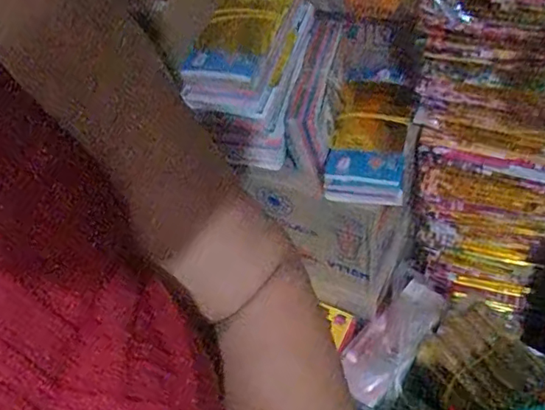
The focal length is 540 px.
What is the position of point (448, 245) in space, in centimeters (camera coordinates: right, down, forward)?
(20.6, 4.7, 63.4)

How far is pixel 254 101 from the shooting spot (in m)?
0.425

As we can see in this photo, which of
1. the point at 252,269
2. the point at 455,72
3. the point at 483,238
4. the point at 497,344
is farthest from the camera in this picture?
the point at 483,238

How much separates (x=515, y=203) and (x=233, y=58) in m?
0.305

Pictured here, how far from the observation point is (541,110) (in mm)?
454

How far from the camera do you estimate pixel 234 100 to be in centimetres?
43.0

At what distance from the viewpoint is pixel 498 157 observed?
0.494 m

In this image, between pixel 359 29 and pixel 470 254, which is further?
pixel 470 254

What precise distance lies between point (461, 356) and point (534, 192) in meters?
0.173

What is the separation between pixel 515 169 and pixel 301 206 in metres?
0.198

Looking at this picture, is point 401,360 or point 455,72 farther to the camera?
point 401,360

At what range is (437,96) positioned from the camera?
49.6 cm

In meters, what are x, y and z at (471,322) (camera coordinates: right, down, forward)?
(0.201, 0.118, 0.544)

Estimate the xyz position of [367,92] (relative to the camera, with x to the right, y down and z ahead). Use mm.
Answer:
(94, -112, 537)

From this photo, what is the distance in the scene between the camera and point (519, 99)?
0.462 metres

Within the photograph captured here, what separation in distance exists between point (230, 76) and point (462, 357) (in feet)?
1.149

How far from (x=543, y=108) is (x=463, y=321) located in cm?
22.2

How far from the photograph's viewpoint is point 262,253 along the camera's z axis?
0.308m

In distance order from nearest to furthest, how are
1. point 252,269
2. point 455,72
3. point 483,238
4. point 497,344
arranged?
point 252,269, point 455,72, point 497,344, point 483,238

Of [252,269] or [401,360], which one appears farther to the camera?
[401,360]

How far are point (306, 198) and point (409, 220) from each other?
0.653 ft

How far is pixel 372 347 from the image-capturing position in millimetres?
562

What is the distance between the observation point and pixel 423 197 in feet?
1.879
